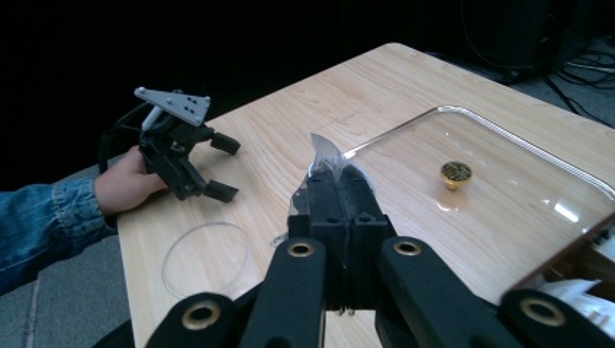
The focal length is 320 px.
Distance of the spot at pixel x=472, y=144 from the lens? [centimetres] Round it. About 42 cm
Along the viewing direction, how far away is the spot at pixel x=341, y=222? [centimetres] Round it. About 8 cm
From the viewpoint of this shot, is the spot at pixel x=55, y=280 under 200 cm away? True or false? True
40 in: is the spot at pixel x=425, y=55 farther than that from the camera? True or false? False
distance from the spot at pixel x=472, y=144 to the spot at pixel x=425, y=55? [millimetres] About 260 mm
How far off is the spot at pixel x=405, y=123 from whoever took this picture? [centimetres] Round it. About 46 cm
